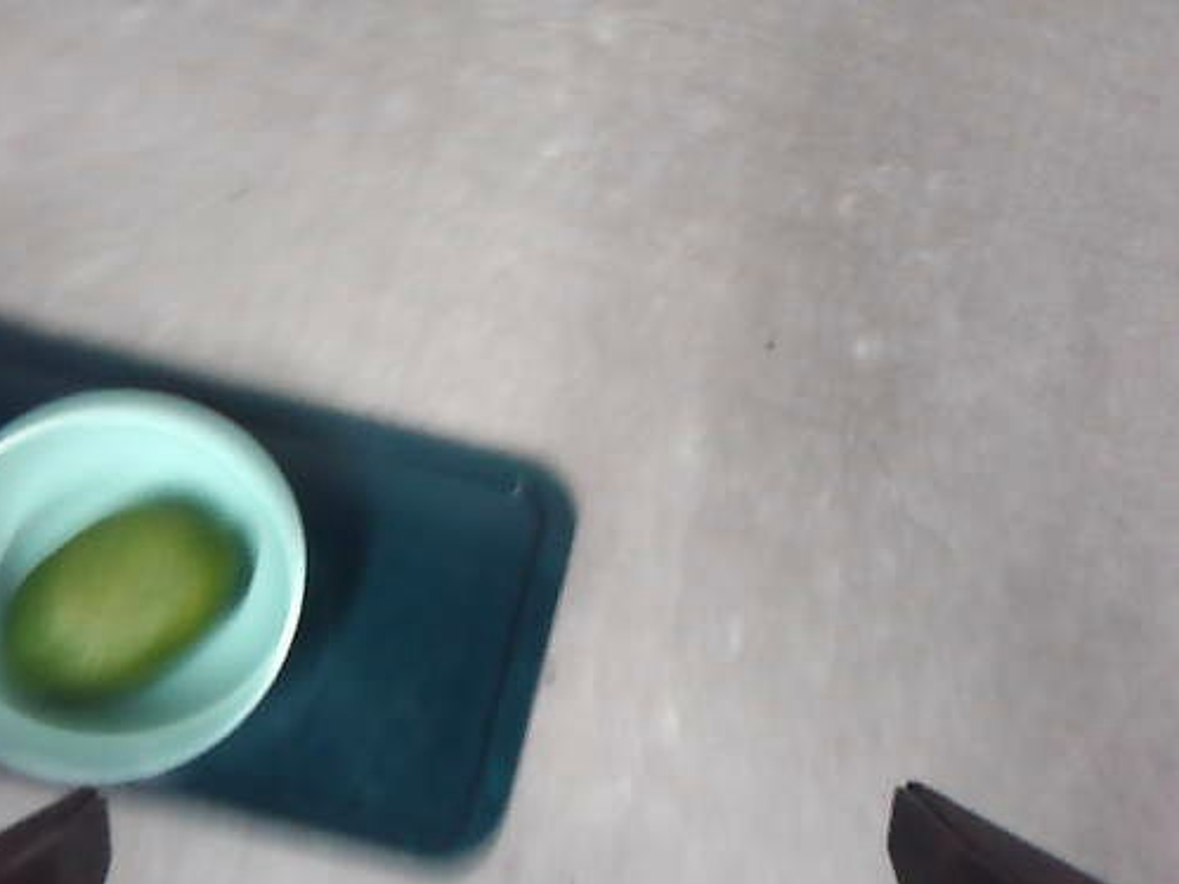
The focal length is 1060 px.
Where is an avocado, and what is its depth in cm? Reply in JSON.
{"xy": [128, 599], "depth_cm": 34.5}
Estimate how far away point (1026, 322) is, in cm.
46.7
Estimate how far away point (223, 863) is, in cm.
38.9
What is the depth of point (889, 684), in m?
0.429
